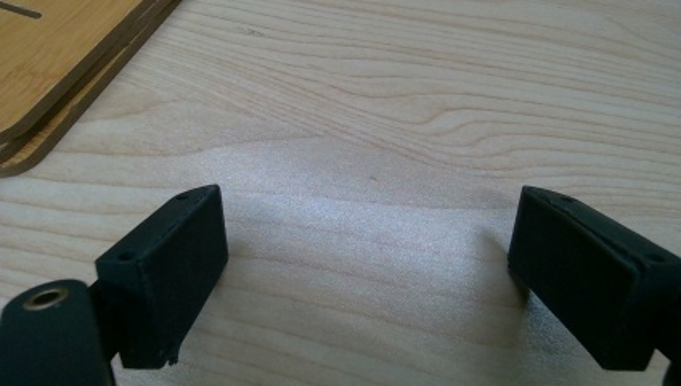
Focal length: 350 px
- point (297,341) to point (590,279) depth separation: 2.6 cm
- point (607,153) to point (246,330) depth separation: 2.6 cm
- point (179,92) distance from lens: 12.9 cm
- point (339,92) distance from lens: 12.9 cm
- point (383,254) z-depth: 10.3 cm
